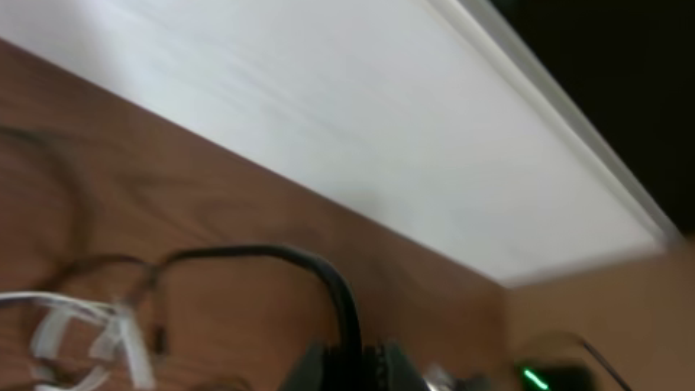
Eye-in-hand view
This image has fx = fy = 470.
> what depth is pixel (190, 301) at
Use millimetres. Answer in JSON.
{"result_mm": 550}
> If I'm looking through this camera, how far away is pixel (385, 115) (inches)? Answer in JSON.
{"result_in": 23.1}
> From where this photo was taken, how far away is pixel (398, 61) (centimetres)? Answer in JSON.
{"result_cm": 50.8}
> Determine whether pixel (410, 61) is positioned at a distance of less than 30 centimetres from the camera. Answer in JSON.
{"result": false}
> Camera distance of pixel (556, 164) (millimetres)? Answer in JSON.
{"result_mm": 674}
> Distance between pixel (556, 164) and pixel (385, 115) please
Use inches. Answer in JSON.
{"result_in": 10.8}
